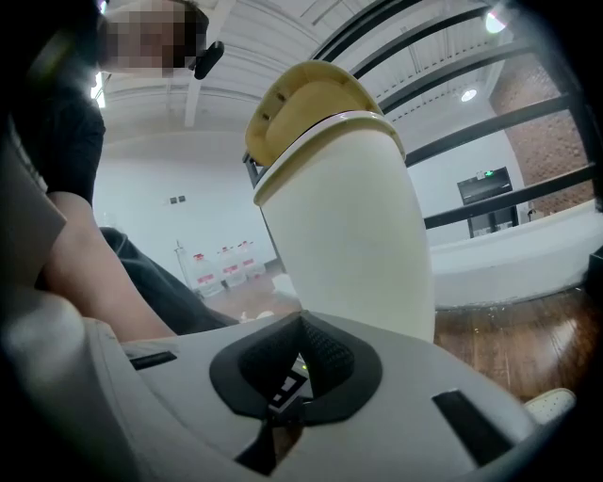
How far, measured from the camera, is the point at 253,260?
2.224 meters

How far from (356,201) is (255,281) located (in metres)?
1.905

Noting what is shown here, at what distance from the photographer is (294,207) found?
0.549 feet

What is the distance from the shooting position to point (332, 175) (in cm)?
12.8

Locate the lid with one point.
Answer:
[310, 99]

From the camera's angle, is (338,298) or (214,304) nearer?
(338,298)

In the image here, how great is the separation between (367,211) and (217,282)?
225.1 centimetres

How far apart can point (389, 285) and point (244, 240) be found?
7.938ft

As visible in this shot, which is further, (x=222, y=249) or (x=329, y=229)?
(x=222, y=249)

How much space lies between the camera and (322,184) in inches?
5.33

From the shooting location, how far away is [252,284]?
162.9cm

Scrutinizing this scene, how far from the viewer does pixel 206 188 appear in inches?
82.01

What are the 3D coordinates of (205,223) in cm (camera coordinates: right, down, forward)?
(-150.4, -26.4, 200.2)

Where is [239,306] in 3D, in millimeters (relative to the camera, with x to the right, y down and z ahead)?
(-489, 533, 1028)

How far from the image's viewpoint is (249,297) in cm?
119.9

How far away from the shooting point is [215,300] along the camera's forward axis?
141.1cm

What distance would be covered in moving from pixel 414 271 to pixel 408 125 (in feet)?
19.750

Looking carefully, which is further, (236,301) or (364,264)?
(236,301)
